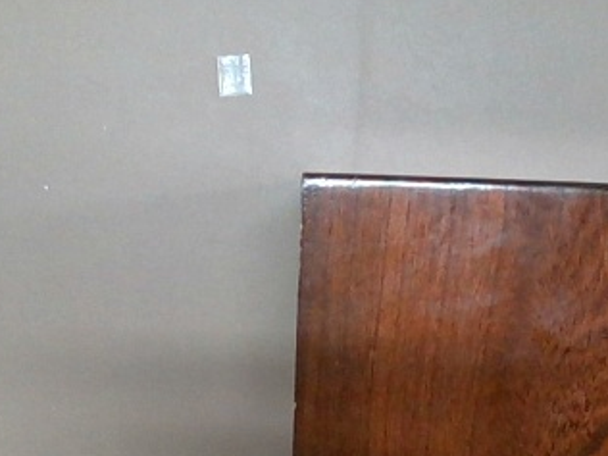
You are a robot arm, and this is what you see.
Which has the larger depth value, the spot at [266, 443] or the spot at [472, 353]? -> The spot at [266, 443].
Depth estimate for the spot at [70, 447], please. [mm] Roughly is fine. Write numbers in words. -> Five hundred seventy-six millimetres.
Give an estimate of the distance between the spot at [193, 91] and the spot at [582, 187]. [mm] Roughly is fine. Write numbers in words. -> Three hundred nine millimetres.
How far is the spot at [266, 443] to the spot at [501, 316] in mm? Roughly is fine. Write numbers in words. -> Two hundred eighty millimetres.
Which of the spot at [193, 91] and the spot at [582, 187] is the camera farther from? -> The spot at [193, 91].
what is distance between the spot at [70, 447] and the spot at [472, 353]
[mm] Roughly is fine. Write numbers in words. -> Three hundred sixty-four millimetres.
What's the depth of the spot at [0, 414] in this frame in mm? Roughly is fine. Write numbers in words. -> Five hundred seventy-six millimetres.
